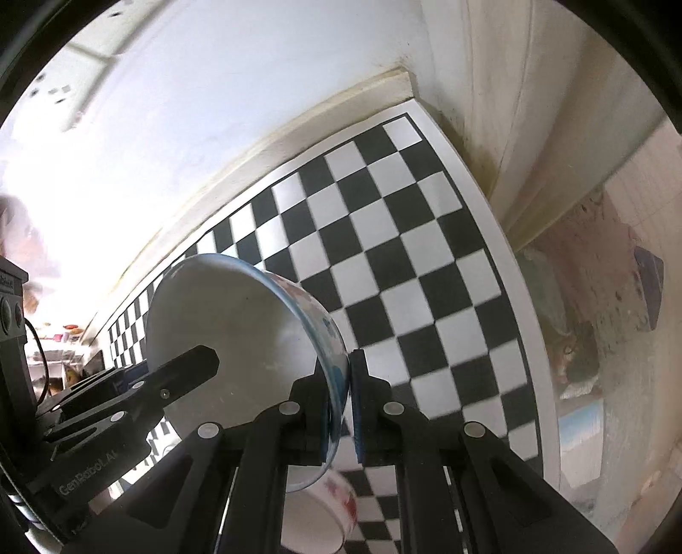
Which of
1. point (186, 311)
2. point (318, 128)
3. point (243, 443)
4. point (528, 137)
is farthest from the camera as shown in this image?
point (318, 128)

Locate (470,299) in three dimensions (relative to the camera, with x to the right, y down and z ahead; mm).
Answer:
(118, 8, 221)

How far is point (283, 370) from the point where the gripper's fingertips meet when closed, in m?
0.055

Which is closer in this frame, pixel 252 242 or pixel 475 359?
pixel 475 359

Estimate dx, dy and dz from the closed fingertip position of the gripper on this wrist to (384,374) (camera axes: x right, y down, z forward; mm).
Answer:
(41, 46, 119)

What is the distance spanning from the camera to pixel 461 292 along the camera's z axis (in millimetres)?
225

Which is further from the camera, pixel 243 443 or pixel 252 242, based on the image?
pixel 252 242

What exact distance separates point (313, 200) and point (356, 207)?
0.052 metres

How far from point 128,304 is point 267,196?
0.460m

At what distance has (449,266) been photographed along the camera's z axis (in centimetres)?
22.9

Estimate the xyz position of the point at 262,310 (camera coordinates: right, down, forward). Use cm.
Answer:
(-4.9, 1.2, 15.7)

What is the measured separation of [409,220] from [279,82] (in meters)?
0.186

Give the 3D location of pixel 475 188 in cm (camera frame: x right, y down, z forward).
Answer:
(13.0, -10.0, 22.0)

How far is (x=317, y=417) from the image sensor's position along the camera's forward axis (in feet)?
0.255

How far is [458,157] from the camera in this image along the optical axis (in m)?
0.227

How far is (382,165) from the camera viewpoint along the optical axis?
10.02 inches

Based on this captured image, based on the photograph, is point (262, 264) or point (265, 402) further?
point (262, 264)

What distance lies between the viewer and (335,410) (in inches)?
3.48

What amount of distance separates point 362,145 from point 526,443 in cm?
37.0

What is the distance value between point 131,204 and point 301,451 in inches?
13.78

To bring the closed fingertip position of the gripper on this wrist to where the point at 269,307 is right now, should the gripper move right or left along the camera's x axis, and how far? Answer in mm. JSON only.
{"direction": "left", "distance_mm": 46}

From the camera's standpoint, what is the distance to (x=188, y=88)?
0.145 meters

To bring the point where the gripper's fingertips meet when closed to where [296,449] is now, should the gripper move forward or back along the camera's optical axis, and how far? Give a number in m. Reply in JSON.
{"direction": "back", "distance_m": 0.063}

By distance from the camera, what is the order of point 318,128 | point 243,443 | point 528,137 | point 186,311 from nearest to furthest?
point 243,443
point 186,311
point 528,137
point 318,128

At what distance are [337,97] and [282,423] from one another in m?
0.286

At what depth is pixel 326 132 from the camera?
0.875 feet

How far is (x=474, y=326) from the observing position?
21.9 centimetres
